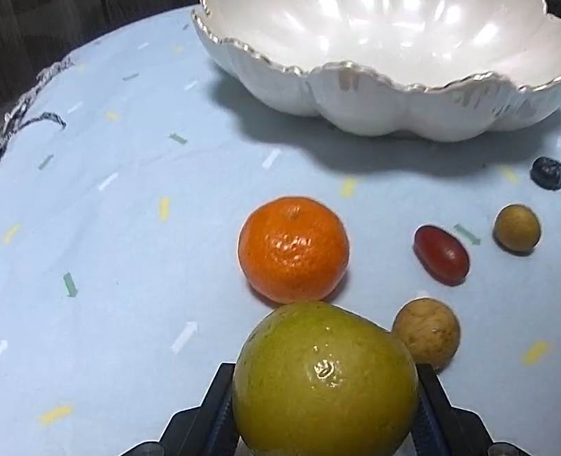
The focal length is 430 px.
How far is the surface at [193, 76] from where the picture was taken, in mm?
It's about 318 millimeters away.
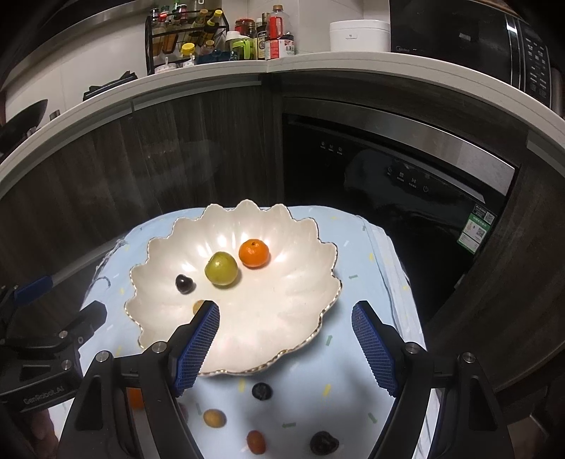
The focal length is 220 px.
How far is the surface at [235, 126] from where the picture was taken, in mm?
It's about 544 millimeters away.
